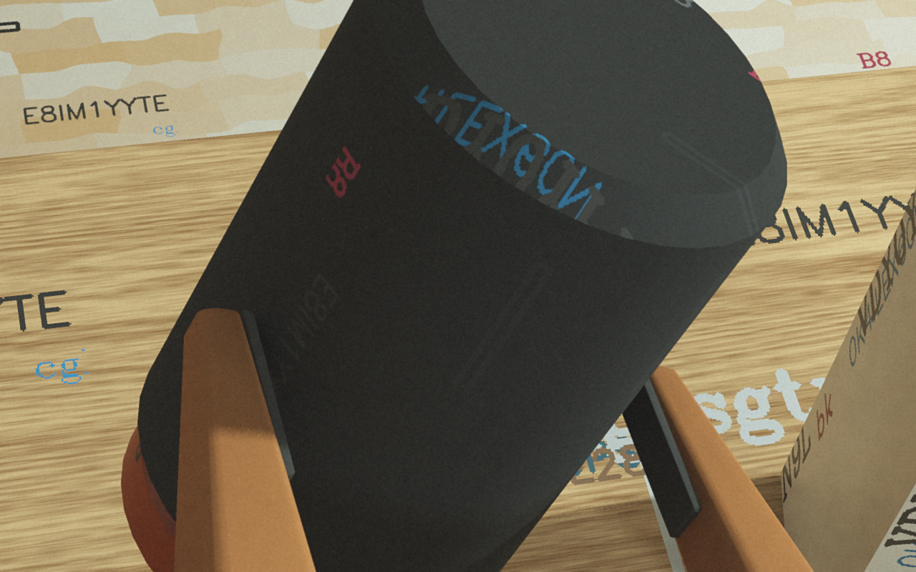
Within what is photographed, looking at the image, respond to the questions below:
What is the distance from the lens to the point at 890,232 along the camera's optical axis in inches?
25.94

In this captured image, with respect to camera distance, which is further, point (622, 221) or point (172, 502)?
point (172, 502)

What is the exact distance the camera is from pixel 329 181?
352mm

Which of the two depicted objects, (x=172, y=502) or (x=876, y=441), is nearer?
(x=172, y=502)

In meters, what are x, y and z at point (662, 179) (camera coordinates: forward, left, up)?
(0.339, -0.032, 0.017)

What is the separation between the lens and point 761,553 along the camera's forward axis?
0.381 m

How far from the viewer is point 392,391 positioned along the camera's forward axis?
359 millimetres

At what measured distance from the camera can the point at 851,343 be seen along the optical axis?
0.540 m

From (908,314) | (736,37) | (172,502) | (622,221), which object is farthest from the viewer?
(736,37)

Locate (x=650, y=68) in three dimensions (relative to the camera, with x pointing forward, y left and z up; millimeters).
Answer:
(361, -32, 37)

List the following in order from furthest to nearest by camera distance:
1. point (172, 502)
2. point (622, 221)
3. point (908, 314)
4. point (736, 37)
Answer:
1. point (736, 37)
2. point (908, 314)
3. point (172, 502)
4. point (622, 221)

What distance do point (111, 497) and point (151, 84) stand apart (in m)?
0.912

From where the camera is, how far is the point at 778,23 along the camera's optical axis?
1.559 meters

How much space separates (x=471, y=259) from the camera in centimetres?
34.0

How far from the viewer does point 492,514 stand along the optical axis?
0.383 metres

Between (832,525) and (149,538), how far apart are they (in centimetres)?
20.4

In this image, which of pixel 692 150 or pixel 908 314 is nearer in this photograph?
pixel 692 150

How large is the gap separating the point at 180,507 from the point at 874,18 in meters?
1.301

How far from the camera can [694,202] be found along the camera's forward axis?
0.340m

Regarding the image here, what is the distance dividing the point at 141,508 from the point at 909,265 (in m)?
0.191

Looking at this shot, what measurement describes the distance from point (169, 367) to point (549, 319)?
8.8 cm

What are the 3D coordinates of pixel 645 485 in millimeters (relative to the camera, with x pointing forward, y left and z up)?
(598, -52, -56)

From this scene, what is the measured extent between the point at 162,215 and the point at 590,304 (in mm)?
308
